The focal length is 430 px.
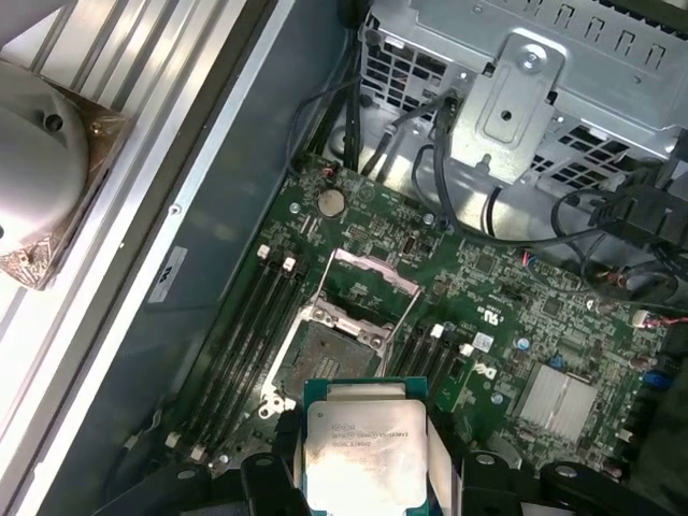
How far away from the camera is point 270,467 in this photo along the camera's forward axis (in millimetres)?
105

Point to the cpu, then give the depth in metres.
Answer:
(362, 457), 0.150 metres

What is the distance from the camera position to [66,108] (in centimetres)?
33.1

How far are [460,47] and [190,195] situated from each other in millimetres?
179

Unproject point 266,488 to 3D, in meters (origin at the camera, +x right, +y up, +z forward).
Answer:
(-0.017, -0.051, 0.096)

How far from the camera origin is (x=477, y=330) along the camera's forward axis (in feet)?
1.03

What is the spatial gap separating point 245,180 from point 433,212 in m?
0.14

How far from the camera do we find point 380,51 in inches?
10.65

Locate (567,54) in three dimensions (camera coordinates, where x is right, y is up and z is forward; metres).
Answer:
(0.130, 0.120, 0.244)

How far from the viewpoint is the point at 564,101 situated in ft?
0.80

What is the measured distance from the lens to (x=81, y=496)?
0.765 ft

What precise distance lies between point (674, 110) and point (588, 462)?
0.24 meters

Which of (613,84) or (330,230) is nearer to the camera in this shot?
(613,84)

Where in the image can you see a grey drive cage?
(516, 87)

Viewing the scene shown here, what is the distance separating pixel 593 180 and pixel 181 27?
353mm

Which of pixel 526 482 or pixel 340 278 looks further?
pixel 340 278

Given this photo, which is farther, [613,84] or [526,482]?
[613,84]

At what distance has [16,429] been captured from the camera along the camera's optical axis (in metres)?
0.34

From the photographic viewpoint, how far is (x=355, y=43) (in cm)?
29.8
